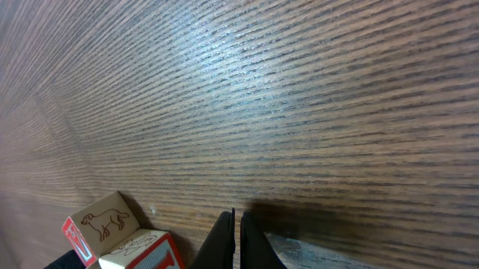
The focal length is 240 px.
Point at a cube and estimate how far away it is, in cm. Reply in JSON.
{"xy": [102, 224], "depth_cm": 14.1}
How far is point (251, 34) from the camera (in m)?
0.074
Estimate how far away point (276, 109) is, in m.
0.077
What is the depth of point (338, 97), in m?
0.066
